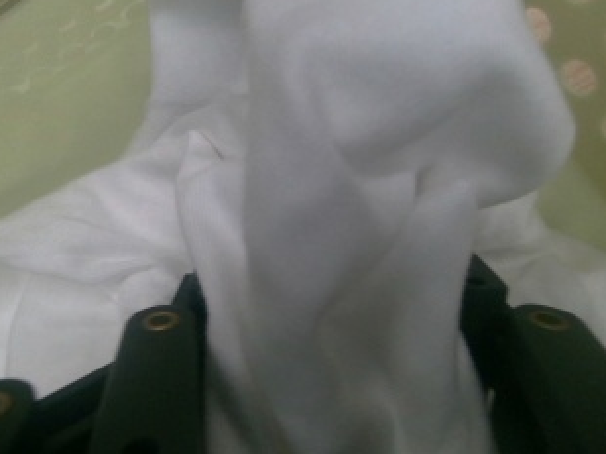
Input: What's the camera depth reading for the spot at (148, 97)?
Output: around 10.9 cm
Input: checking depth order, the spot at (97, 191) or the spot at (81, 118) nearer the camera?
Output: the spot at (97, 191)
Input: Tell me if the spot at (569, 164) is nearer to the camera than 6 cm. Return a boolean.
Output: false
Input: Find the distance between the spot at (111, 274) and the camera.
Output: around 9.3 cm
